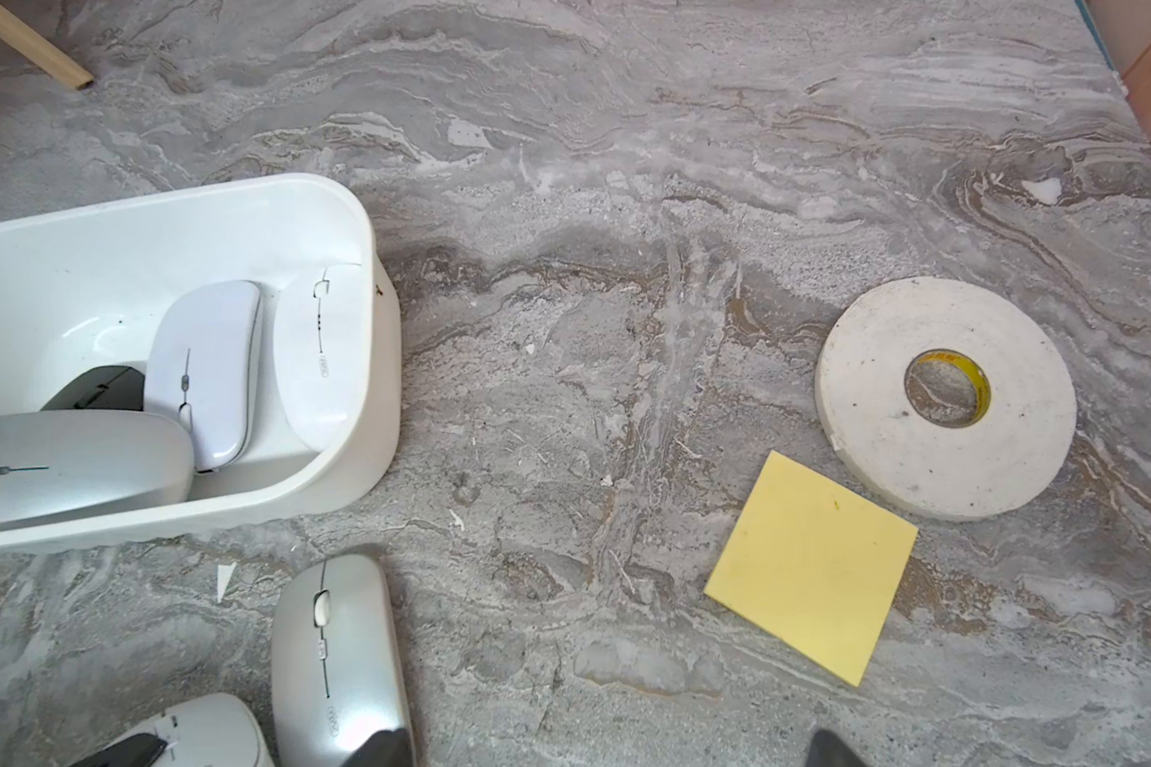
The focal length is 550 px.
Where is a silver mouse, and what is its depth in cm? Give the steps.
Location: (334, 641)
Endpoints: (271, 690), (401, 669)
Size in pixels = sqrt((401 - 271)^2 + (690 - 669)^2) = 132 px
Real size ≈ 5.8 cm
Distance from the camera = focal length * real size / size in pixels = 550 * 5.8 / 132 = 24.2 cm
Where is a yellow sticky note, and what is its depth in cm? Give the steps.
Location: (814, 565)
Endpoints: (778, 638), (854, 493)
Size in pixels = sqrt((854 - 778)^2 + (638 - 493)^2) = 164 px
Real size ≈ 7.6 cm
Distance from the camera = focal length * real size / size in pixels = 550 * 7.6 / 164 = 25.5 cm
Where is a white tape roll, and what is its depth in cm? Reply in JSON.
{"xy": [950, 472], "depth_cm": 26.7}
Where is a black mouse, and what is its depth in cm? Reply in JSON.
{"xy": [91, 388], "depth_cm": 30.2}
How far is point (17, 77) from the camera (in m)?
0.432
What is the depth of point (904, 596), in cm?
26.0
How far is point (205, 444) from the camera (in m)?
0.291
